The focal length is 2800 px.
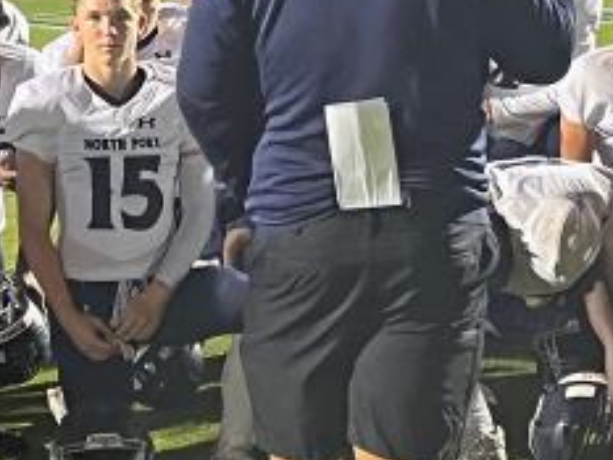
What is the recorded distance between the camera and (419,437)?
17.2ft

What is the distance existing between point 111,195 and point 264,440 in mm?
2588

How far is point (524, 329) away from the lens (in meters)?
8.19

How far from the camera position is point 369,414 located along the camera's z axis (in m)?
5.25

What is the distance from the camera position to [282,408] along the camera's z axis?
5.32 metres

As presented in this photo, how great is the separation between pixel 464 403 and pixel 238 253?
760mm

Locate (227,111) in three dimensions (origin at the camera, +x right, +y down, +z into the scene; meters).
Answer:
(-0.15, -0.23, 5.43)

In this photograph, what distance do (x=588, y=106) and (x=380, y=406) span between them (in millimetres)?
3423

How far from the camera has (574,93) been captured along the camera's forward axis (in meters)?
8.55

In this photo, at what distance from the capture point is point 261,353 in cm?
534

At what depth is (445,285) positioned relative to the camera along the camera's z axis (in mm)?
5274

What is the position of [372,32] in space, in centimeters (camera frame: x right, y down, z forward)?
(12, -37, 525)

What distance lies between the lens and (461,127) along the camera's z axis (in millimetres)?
5335

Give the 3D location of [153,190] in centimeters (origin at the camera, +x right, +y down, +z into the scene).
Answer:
(-43, -11, 792)

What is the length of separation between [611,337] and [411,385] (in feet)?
6.82

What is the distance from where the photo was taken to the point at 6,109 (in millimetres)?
9151
